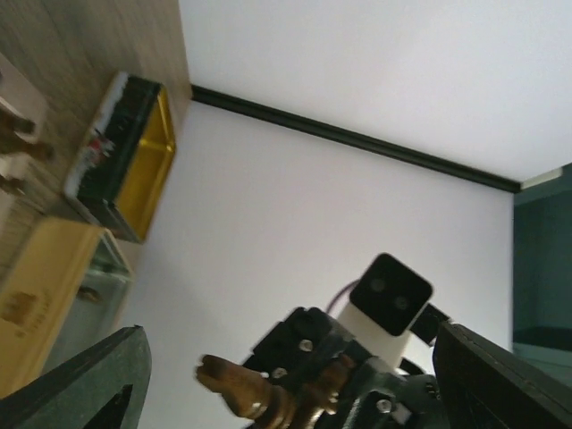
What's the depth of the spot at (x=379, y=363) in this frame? approximately 157 millimetres
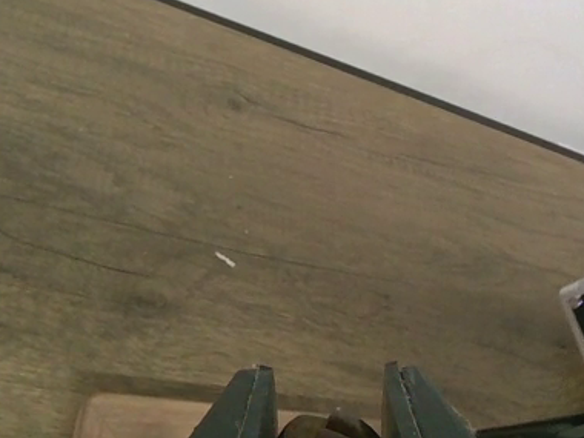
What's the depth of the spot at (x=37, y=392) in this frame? approximately 313 millimetres
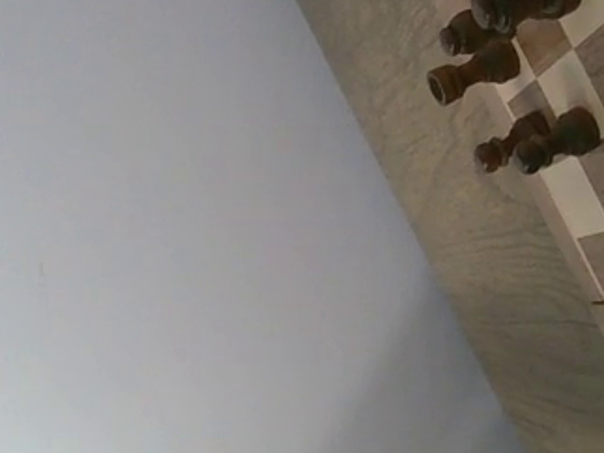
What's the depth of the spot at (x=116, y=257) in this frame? approximately 665 millimetres
